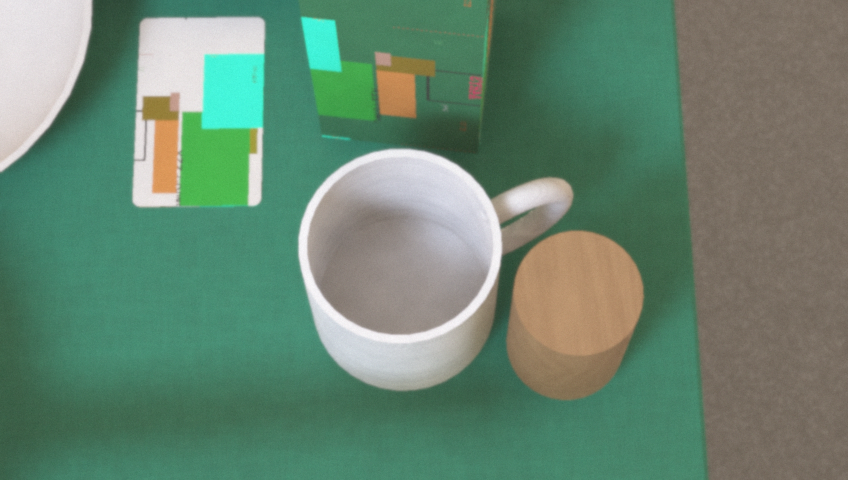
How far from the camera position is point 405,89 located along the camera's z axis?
72.3 centimetres

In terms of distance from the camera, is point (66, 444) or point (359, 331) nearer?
point (359, 331)

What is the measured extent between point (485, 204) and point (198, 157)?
0.151 m

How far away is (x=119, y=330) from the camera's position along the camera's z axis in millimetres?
763

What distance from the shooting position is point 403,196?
0.745m

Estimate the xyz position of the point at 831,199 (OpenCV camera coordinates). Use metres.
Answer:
(0.369, -0.037, 1.676)

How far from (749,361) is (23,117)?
98.5cm

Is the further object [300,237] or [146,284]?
[146,284]

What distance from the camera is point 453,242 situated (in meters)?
0.769

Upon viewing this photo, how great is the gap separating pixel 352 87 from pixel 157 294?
0.123 metres

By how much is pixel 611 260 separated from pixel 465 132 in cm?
10.2

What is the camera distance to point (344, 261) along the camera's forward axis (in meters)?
0.767

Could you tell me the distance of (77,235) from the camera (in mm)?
776

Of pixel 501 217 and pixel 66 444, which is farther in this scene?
pixel 66 444

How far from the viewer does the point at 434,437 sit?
749 millimetres

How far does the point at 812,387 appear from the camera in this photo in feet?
5.332

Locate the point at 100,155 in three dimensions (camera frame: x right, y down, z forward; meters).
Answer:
(-0.137, -0.036, 0.786)
